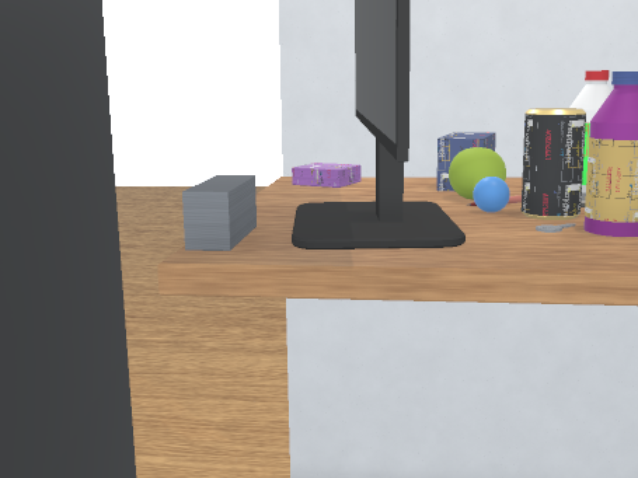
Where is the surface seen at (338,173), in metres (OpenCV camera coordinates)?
(0.029, -0.097, 1.103)

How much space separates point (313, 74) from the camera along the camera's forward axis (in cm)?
128.3

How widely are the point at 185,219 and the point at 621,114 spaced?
17.11 inches

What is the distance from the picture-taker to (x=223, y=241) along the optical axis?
71.3 centimetres

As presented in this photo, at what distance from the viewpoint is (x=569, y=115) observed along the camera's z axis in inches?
31.90

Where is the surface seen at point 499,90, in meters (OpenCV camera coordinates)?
(0.302, -0.248, 1.248)

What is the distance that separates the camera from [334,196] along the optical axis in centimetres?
102.6

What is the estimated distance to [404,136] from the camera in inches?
19.71

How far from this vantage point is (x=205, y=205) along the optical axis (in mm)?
708

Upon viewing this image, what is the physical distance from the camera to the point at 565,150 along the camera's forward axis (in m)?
0.818

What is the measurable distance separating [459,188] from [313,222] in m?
0.256

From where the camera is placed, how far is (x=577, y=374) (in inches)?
52.48

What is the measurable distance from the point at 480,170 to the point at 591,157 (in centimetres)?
19.8

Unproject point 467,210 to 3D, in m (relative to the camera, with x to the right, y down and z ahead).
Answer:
(0.179, -0.034, 0.905)

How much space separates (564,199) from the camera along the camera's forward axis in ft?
2.721
